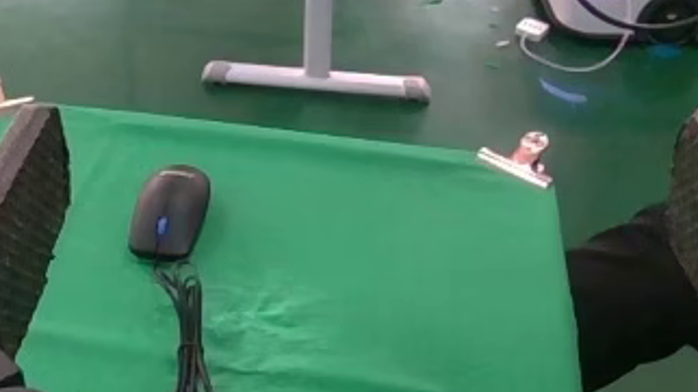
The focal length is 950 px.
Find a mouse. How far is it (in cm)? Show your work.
Position in the image: (172, 198)
Edges: (136, 202), (202, 224)
Size in the image = sqrt((202 - 136)**2 + (224 - 202)**2) = 70 px
Real size ~ 5.8 cm
Distance from the camera = focal length * real size / size in the image = 950 * 5.8 / 70 = 78.7 cm
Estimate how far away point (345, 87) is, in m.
2.266
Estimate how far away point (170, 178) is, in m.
0.814
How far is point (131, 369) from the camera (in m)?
0.679
